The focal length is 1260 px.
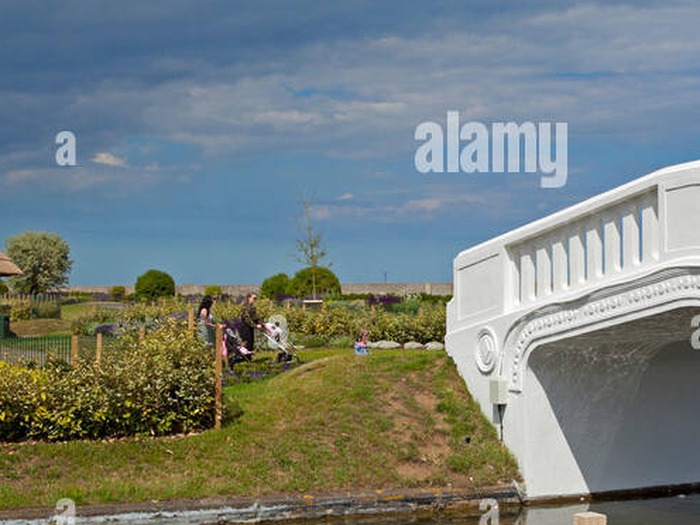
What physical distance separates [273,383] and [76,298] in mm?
43893

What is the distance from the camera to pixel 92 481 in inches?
782

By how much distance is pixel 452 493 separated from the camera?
2100 centimetres

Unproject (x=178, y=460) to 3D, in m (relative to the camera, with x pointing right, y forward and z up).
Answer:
(-2.70, 20.72, -3.17)

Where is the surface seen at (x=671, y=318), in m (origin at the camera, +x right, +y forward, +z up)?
(4.68, 18.02, -0.82)

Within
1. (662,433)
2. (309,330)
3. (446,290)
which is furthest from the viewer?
(446,290)

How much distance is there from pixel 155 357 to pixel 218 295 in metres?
31.1

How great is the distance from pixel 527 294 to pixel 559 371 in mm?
1598

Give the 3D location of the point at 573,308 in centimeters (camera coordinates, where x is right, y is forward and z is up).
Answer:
(350, 1946, -72)

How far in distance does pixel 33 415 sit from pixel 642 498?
1048 centimetres

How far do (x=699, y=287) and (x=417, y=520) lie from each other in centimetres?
649

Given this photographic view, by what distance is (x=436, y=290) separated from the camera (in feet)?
218

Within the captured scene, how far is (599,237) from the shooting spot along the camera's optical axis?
19.1 m

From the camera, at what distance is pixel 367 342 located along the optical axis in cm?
3426

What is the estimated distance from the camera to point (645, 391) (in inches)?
879

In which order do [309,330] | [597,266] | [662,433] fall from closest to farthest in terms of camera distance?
[597,266] < [662,433] < [309,330]

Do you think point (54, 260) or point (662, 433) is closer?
point (662, 433)

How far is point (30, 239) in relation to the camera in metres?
77.5

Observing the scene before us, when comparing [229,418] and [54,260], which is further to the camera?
[54,260]

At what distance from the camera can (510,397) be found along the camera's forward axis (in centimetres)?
2188

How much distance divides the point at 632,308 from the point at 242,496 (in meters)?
6.81

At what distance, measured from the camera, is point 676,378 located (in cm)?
2240
